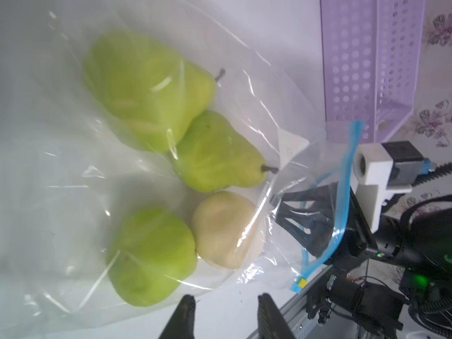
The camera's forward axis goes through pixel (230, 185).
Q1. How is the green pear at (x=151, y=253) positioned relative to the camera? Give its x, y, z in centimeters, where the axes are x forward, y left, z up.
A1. (15.1, 5.5, -4.6)

